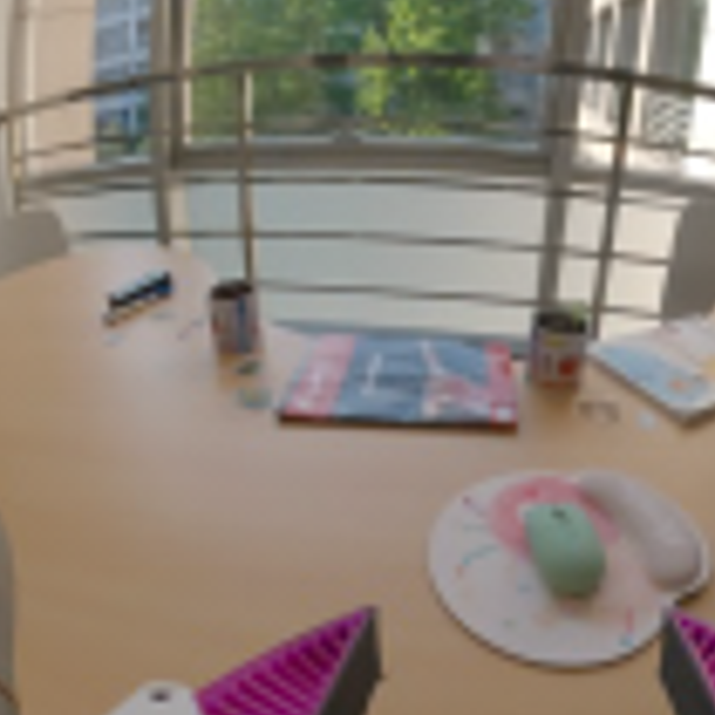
the point at <262, 173> vs the point at <589, 439> depth delta	1568 mm
camera range to the point at <166, 405>	739 mm
the point at <418, 636> depth estimate	422 mm
the point at <371, 343> camera distance	835 mm
